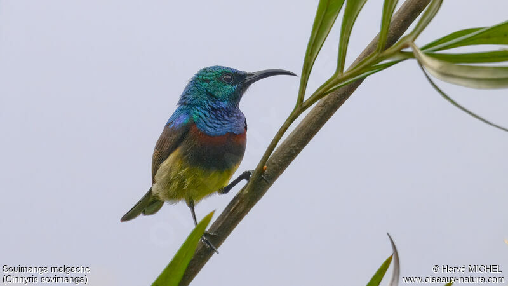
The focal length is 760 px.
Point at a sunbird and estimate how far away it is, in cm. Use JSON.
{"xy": [201, 142], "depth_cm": 29.3}
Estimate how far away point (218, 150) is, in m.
0.289
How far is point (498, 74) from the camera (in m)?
0.186
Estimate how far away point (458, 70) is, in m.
0.187
